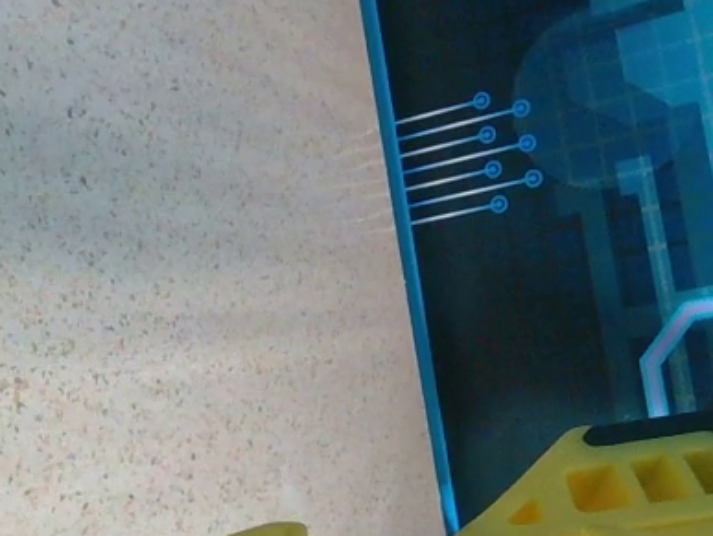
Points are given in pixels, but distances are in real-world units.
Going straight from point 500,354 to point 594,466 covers 60.0cm.
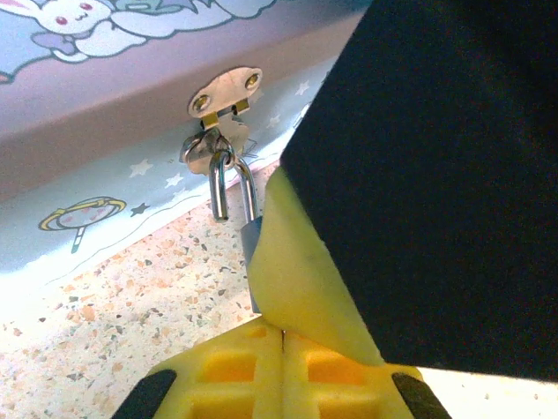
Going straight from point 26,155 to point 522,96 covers 7.5cm.
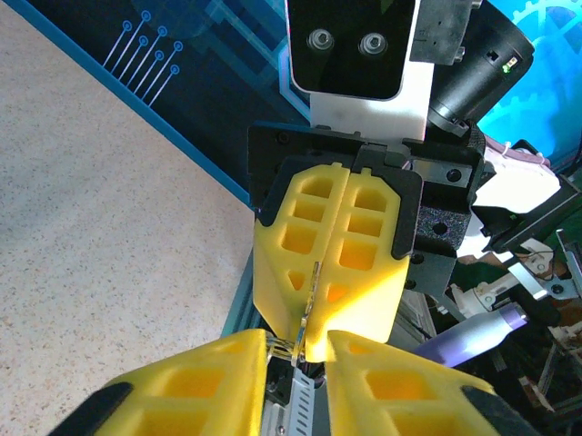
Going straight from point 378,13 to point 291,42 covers 3.2cm.
